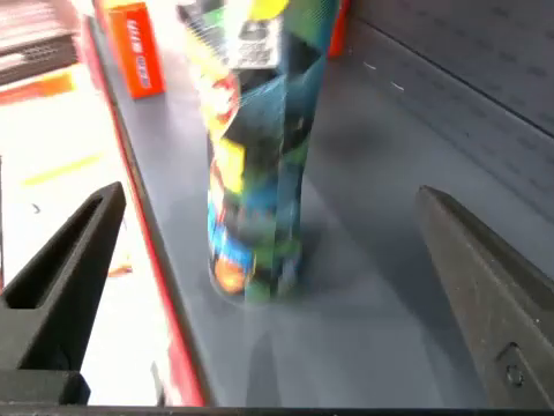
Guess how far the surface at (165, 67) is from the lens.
44.7 cm
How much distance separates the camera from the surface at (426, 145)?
39.5 cm
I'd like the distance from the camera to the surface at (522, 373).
8.0 cm
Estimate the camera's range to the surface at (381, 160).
37.7 cm
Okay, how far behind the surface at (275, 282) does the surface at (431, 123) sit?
15.8 cm
